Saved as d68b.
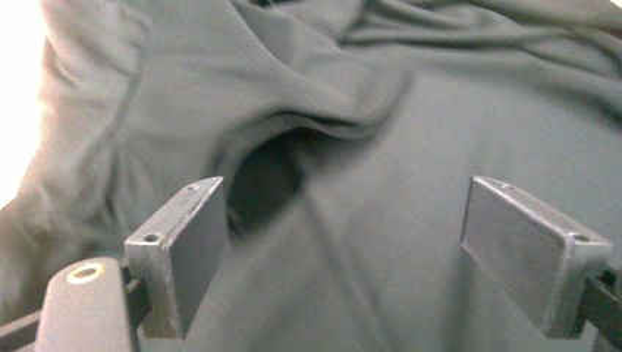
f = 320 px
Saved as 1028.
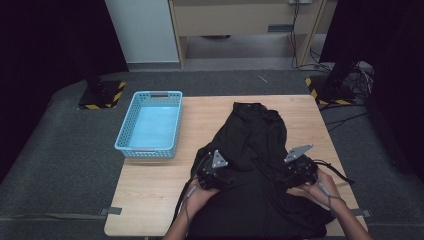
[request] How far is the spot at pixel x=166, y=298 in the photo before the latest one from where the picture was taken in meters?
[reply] Roughly 0.068 m.
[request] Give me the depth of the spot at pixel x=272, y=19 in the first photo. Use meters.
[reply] Depth: 0.211 m.
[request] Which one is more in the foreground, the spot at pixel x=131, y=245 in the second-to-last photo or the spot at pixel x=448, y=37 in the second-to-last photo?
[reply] The spot at pixel x=131, y=245 in the second-to-last photo is nearer.
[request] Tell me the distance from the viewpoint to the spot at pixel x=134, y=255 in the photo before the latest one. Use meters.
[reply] Roughly 0.066 m.
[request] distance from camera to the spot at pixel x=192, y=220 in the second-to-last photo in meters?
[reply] 0.077 m.
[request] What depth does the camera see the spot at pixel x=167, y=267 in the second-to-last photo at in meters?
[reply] About 0.066 m from the camera.
